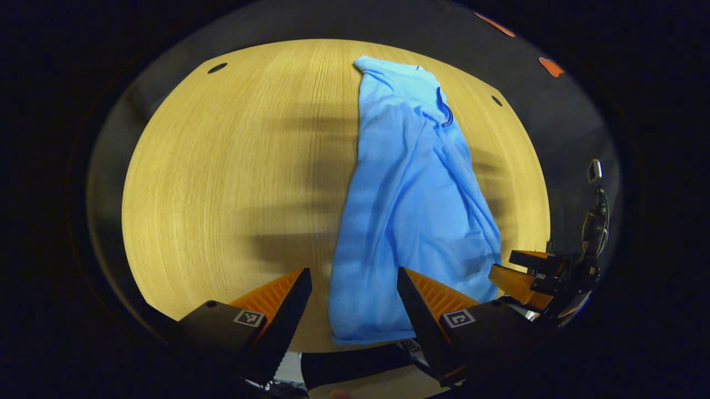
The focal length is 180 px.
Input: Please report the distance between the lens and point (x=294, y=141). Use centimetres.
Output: around 19.5 cm
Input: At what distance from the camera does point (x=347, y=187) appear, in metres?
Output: around 0.197 m
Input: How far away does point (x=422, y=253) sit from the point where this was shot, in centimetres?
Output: around 18.9 cm
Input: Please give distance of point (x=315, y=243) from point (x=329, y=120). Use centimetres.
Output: around 17.5 cm
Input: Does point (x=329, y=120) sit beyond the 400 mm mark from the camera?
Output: no
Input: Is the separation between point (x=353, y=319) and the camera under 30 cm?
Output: yes
